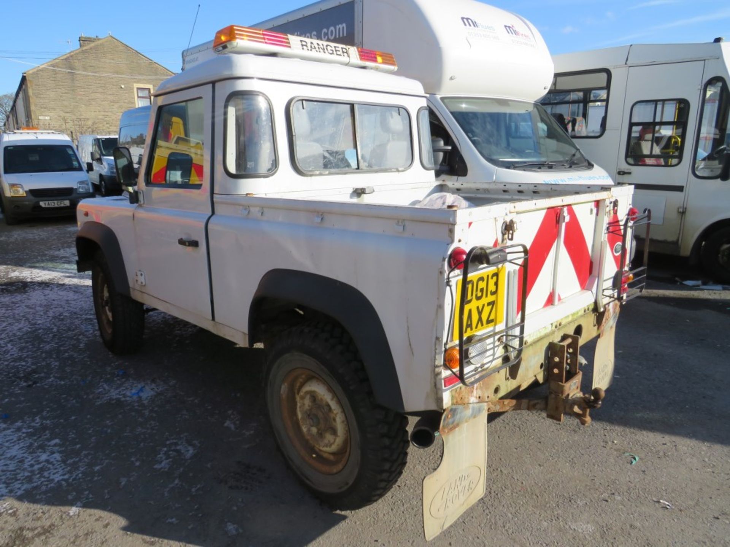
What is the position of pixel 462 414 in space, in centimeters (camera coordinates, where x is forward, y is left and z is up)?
(227, -42, -61)

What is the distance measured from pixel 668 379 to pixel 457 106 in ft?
11.9

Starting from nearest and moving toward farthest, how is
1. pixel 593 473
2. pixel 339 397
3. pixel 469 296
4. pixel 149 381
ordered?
pixel 469 296, pixel 339 397, pixel 593 473, pixel 149 381

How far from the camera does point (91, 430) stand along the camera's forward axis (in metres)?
3.54

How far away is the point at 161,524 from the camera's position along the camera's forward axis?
8.85 ft

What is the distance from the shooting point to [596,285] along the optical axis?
9.91 ft

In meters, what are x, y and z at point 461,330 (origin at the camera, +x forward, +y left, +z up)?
(1.97, -0.36, -0.21)

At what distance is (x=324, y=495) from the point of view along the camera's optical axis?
2748mm

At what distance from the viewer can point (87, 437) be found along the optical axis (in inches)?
136

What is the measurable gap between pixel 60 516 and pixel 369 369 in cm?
188

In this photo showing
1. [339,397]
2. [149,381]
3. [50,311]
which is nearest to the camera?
[339,397]

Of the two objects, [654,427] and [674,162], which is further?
[674,162]

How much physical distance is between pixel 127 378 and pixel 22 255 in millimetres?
6610

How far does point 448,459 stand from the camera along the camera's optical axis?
2262mm

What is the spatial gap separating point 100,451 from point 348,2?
18.1 feet

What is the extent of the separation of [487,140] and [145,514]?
4977 mm

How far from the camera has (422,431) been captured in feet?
7.39

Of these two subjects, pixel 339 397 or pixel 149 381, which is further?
pixel 149 381

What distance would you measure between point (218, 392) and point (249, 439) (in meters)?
0.76

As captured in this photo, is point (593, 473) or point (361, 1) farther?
point (361, 1)

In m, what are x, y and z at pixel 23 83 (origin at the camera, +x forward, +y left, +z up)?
(38.03, 24.48, 13.62)

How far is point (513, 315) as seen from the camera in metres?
2.38

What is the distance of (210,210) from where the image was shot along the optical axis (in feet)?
10.7
